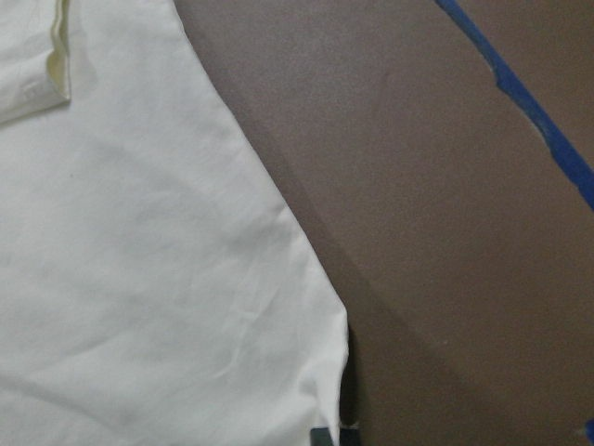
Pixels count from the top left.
**the depth at the spot at pixel (125, 288)?**
20.8 centimetres.

**Tell me the distance from the camera to the spot at pixel (484, 216).**
18.9 centimetres from the camera.

**camera to the spot at pixel (405, 39) distance pls**
It's 21.2 centimetres away.

**Estimate the real-world distance between the spot at pixel (405, 39) and the spot at pixel (28, 339).**
Close to 23.8 centimetres.

